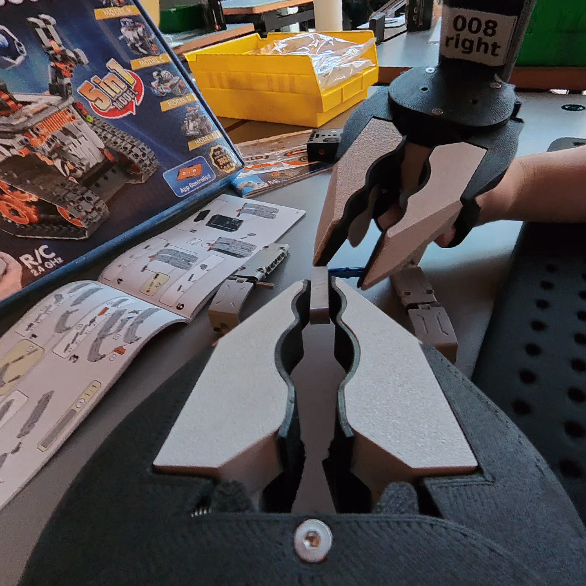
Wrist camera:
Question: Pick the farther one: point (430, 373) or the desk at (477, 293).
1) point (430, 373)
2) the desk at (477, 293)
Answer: 2

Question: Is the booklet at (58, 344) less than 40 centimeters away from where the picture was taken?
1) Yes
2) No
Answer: 1

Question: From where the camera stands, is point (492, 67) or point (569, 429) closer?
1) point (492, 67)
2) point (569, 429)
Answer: 2

